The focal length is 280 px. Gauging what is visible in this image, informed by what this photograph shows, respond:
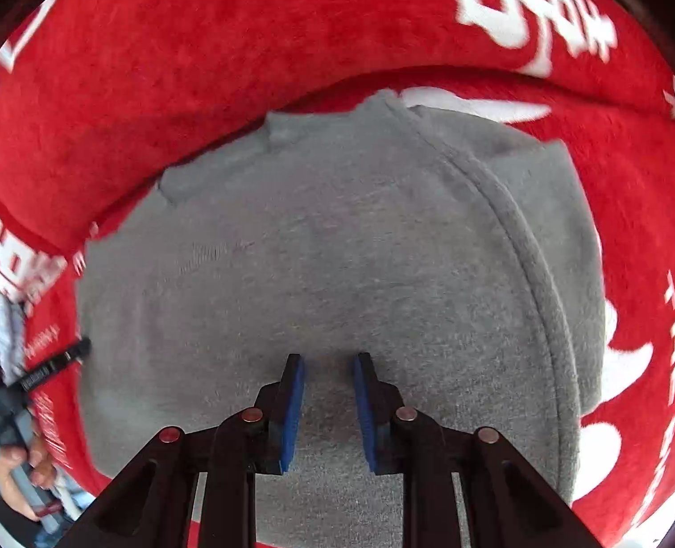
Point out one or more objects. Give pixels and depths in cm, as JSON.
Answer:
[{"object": "red blanket", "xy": [201, 78], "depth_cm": 14.8}]

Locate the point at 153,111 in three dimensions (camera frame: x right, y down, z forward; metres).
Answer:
(-0.152, -0.141, 0.163)

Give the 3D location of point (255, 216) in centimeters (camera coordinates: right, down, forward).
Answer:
(-5.1, -3.7, 16.5)

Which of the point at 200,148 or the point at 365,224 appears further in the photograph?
the point at 200,148

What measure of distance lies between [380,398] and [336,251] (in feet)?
0.260

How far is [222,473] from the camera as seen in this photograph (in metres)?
0.050

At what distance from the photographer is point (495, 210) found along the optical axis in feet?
0.403

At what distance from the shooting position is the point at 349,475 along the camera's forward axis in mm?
95

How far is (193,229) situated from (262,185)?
0.061m

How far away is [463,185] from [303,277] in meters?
0.100

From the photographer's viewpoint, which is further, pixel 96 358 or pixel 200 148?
pixel 200 148

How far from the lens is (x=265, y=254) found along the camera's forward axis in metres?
0.153

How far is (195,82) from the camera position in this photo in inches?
5.90

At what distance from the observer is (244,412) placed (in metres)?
0.076

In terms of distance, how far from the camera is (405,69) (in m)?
0.176

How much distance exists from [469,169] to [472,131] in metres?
0.035

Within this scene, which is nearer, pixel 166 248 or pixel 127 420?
pixel 127 420

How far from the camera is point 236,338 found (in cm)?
13.7
